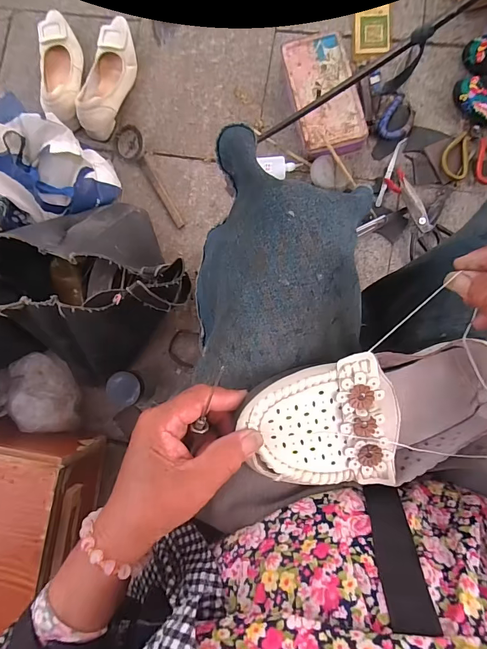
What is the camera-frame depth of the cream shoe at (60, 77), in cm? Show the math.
Edges: (58, 11), (62, 122)
Actual size across the view ≈ 22.8 cm
Size in pixels = √((62 - 58)² + (122 - 11)²) = 111 px
Focal length ≈ 370 px
Depth = focal length · actual size / size in pixels = 370 · 22.8 / 111 = 76.0 cm
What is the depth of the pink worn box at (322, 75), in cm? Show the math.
Edges: (310, 37), (339, 155)
Actual size across the view ≈ 23.8 cm
Size in pixels = √((339 - 310)² + (155 - 37)²) = 122 px
Depth = focal length · actual size / size in pixels = 370 · 23.8 / 122 = 72.2 cm
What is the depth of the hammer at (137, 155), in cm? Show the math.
Edges: (126, 124), (178, 229)
Actual size across the view ≈ 23.8 cm
Size in pixels = √((178 - 126)² + (229 - 124)²) = 117 px
Depth = focal length · actual size / size in pixels = 370 · 23.8 / 117 = 75.3 cm
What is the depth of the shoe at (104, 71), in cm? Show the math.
Edges: (127, 22), (88, 135)
Actual size across the view ≈ 24.4 cm
Size in pixels = √((127 - 88)² + (135 - 22)²) = 120 px
Depth = focal length · actual size / size in pixels = 370 · 24.4 / 120 = 75.2 cm
